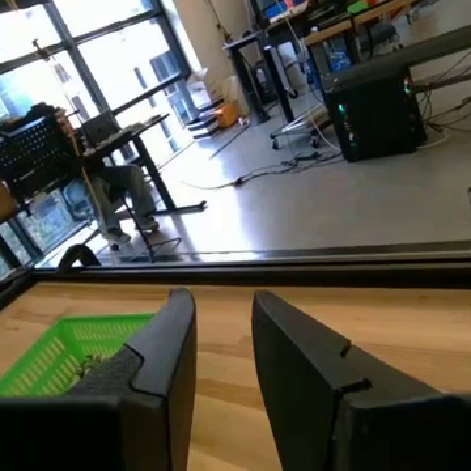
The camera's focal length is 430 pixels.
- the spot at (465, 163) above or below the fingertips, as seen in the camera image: above
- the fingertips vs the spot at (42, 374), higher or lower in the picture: higher
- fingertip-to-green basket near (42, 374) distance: 36.8cm
